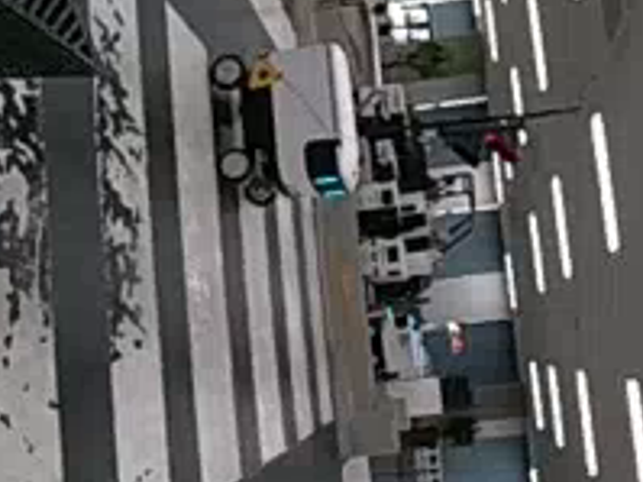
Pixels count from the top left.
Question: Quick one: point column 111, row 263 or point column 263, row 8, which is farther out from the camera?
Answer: point column 263, row 8

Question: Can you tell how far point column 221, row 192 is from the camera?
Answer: 3.75 metres

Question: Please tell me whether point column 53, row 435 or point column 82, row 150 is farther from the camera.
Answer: point column 82, row 150

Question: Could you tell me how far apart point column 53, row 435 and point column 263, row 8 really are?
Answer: 4.14 metres

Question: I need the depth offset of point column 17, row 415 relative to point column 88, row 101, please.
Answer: -0.63 metres

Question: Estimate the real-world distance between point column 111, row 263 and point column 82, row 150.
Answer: 0.38 metres

